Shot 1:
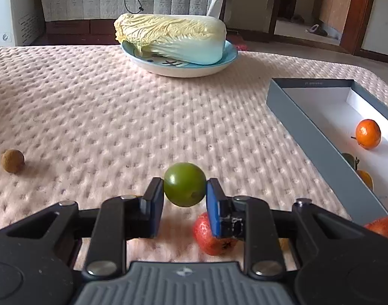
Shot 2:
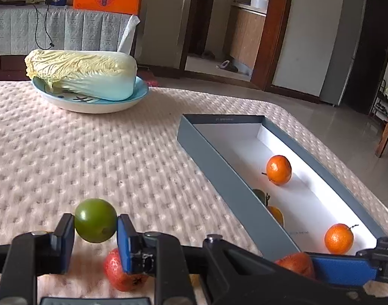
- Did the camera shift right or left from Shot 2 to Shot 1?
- left
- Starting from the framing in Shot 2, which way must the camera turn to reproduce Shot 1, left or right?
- left
